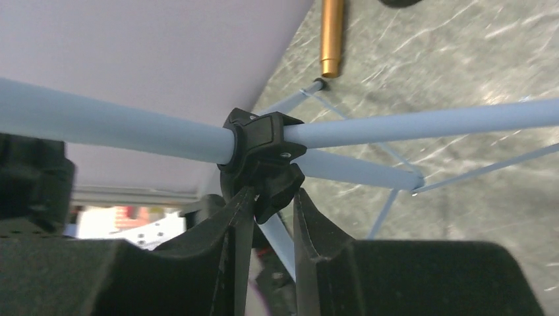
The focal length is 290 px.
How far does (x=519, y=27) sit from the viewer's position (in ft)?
0.858

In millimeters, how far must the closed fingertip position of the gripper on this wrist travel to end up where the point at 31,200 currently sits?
219

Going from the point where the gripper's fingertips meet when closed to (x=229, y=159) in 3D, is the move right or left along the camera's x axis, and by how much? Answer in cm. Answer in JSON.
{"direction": "left", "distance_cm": 2.2}

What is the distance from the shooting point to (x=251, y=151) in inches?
5.37

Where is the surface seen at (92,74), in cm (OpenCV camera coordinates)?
(-34.3, -14.6, 50.5)

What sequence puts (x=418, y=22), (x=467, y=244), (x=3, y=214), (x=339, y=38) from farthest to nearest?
(x=339, y=38), (x=418, y=22), (x=3, y=214), (x=467, y=244)

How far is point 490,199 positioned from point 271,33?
47.3 cm

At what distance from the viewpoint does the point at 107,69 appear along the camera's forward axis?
50.8 cm

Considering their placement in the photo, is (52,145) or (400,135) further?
(52,145)

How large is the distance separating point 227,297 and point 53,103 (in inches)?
3.30

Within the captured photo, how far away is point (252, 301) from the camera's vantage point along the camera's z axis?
1.703 ft

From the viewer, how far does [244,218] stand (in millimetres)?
108

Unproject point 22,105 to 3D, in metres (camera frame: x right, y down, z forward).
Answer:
(-0.082, -0.016, 0.088)

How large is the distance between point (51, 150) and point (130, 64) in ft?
1.040

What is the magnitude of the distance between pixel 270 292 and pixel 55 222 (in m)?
0.335

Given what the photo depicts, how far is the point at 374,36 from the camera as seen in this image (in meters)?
0.393

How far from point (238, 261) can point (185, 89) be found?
0.556 m

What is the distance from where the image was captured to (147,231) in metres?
0.421

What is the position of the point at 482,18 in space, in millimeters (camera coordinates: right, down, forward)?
(201, -141, 288)

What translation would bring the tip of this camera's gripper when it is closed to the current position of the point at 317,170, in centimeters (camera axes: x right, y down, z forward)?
(2.5, -1.0, 2.0)

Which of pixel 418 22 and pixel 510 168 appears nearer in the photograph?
pixel 510 168

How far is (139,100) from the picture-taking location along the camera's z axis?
1.868 ft

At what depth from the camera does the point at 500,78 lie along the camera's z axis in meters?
0.268

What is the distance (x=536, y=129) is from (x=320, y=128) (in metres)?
0.221

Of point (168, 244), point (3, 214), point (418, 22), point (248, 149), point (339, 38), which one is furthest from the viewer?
point (339, 38)

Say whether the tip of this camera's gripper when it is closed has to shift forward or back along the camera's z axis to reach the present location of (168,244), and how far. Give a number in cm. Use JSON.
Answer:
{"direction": "back", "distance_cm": 7.6}

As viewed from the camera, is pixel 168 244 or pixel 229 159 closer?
pixel 168 244
